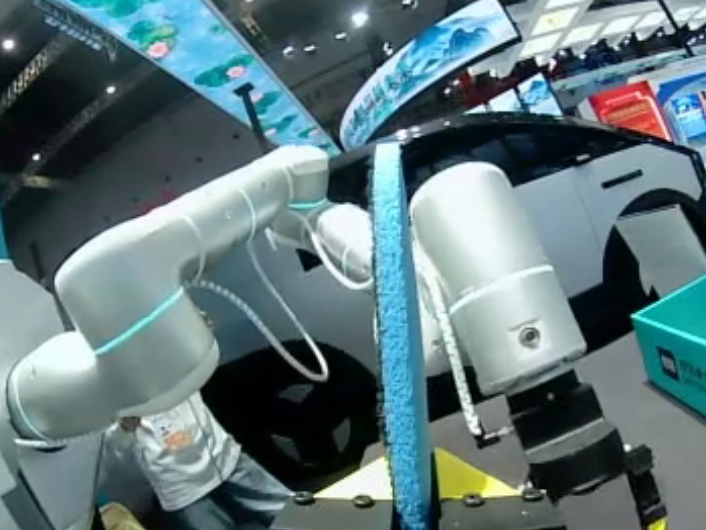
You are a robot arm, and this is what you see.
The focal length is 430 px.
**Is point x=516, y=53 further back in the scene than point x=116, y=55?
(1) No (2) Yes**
(2)

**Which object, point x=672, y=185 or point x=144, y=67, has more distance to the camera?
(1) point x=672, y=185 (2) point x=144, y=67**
(2)

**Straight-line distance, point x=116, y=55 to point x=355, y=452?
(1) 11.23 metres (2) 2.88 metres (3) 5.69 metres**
(3)

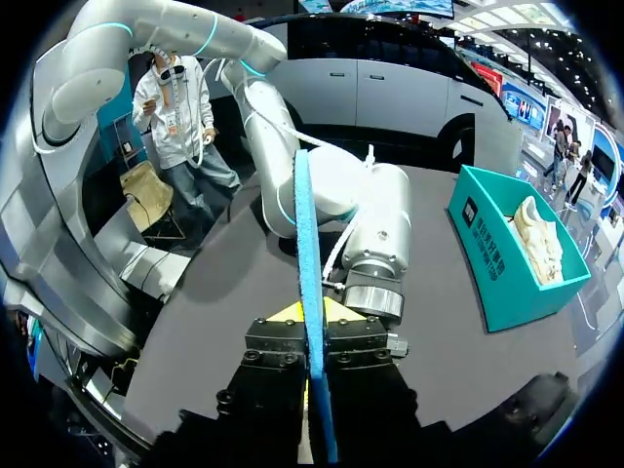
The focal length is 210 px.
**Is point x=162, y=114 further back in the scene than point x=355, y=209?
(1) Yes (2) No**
(1)

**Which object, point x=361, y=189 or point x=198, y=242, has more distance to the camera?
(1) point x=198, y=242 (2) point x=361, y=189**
(1)

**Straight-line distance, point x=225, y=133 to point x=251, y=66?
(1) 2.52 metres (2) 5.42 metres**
(1)

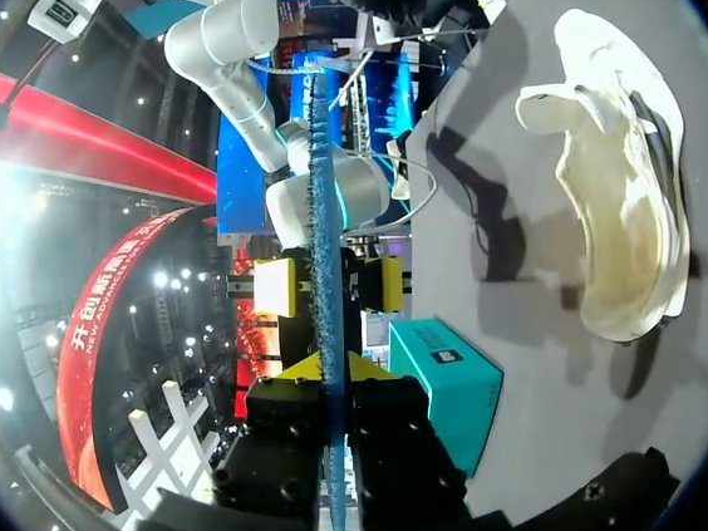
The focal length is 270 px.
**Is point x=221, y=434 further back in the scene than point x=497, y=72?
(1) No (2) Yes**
(2)

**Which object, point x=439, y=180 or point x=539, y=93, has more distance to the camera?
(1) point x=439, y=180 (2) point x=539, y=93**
(1)

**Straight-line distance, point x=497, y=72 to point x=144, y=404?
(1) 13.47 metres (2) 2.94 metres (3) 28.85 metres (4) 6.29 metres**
(4)

